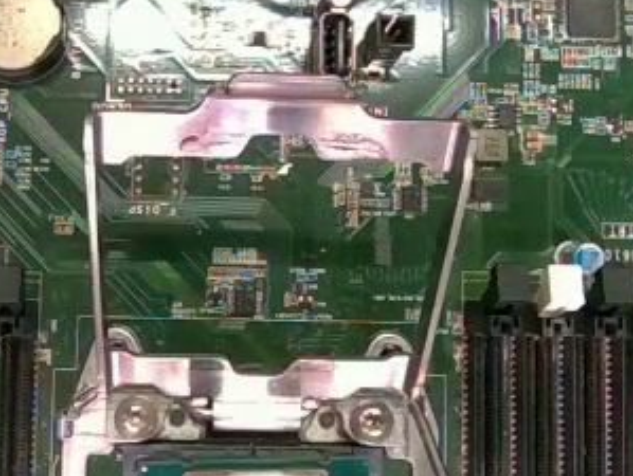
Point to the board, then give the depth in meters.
(238,284), 0.172 m

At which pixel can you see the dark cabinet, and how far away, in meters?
The camera can't see the dark cabinet from here.

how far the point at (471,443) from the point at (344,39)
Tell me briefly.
Approximately 0.085 m.

